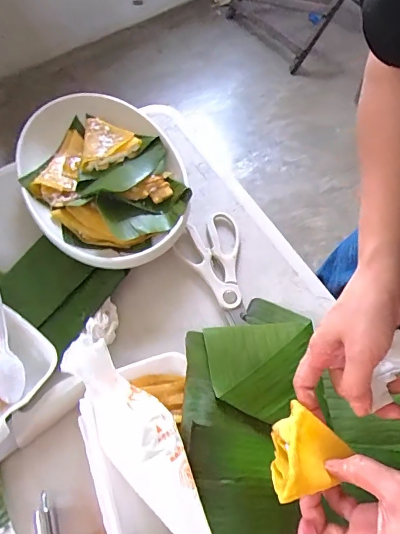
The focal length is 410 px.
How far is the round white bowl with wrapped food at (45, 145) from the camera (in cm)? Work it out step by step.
Edges: (99, 93), (100, 268)
True size ≈ 20.9 cm
Apparent size = √((100 − 99)² + (268 − 93)²) = 175 px
Distance = focal length × true size / apparent size = 410 × 20.9 / 175 = 49.0 cm
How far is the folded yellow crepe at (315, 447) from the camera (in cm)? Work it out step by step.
Edges: (293, 399), (293, 501)
True size ≈ 8.4 cm
Apparent size = 501 − 399 = 102 px
Distance = focal length × true size / apparent size = 410 × 8.4 / 102 = 33.8 cm
